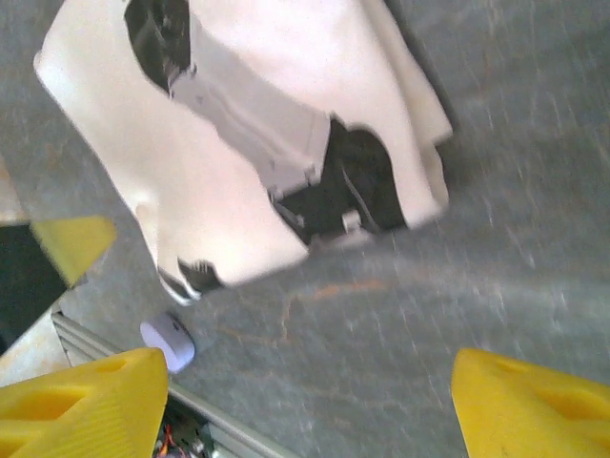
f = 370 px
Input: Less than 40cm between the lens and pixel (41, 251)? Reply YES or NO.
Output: YES
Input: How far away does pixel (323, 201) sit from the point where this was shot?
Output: Estimated at 17.1cm.
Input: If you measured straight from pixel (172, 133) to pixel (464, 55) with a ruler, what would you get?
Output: Just about 15.9cm.
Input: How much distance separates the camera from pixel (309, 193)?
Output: Somewhere near 17.3cm.
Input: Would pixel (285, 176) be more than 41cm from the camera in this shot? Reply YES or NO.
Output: NO
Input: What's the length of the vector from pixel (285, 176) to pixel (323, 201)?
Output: 2.4cm or so.
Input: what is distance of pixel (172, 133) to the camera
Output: Looks like 21.8cm.
